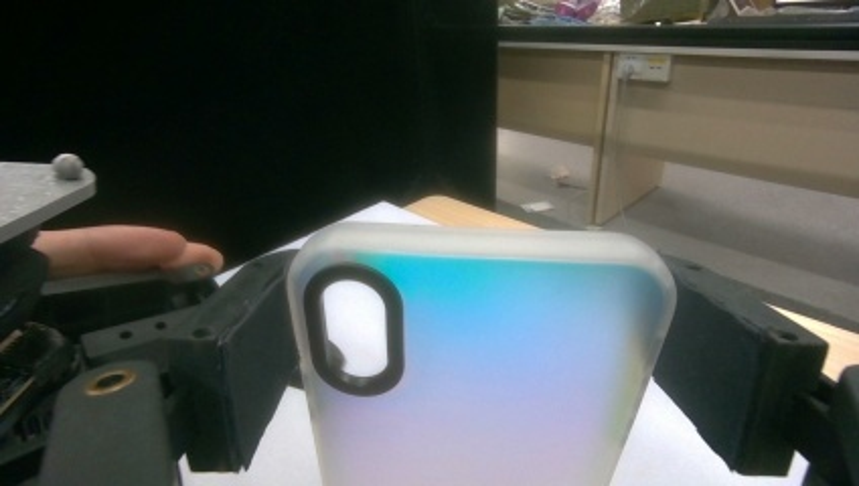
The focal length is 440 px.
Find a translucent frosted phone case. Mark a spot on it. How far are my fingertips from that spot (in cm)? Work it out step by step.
Where the fingertips would meet: at (464, 269), depth ≈ 11.2 cm
Translucent frosted phone case: at (525, 318), depth ≈ 7.8 cm
Forward = object depth - fingertip depth = 7.8 - 11.2 = -3.4 cm
Right of the fingertips ≈ 0.8 cm
Down from the fingertips ≈ 0.7 cm
Straight-line distance = √(forward² + right² + down²) = √((-3.4)² + 0.8² + 0.7²) = 3.6 cm
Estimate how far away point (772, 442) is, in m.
0.07
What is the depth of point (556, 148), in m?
2.69
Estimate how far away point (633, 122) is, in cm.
158.0
